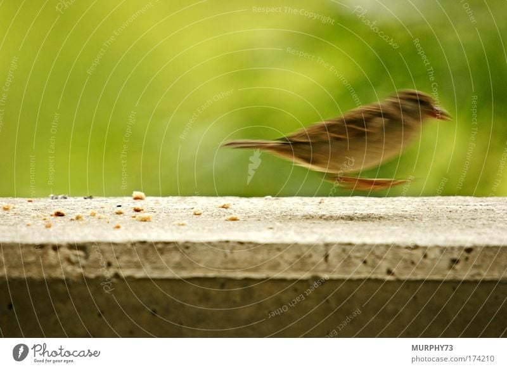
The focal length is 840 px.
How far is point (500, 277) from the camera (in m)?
0.45
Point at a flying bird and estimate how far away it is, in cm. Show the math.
Position in the image: (355, 139)
Endpoints: (222, 146), (449, 116)
Apparent span = sqrt((449 - 222)^2 + (146 - 116)^2) = 229 px
Real span: about 14.8 cm
Distance = focal length * real span / apparent span = 840 * 14.8 / 229 = 54.3 cm
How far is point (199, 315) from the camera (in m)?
0.46
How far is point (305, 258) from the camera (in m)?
0.45
